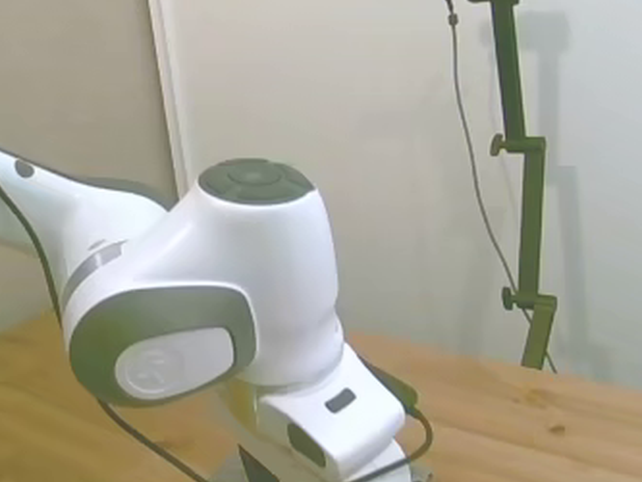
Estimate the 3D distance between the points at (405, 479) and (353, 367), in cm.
7.7
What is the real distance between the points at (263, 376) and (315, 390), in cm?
3.6
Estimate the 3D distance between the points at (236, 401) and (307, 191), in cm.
16.0
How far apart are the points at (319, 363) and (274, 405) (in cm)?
3.9
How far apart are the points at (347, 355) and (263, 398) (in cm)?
6.7
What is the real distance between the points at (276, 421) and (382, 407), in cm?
6.8
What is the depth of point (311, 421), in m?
0.475
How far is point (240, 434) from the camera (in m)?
0.598
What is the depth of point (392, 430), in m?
0.478
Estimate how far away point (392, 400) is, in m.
0.489
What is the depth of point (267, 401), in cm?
49.0
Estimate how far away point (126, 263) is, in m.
0.446
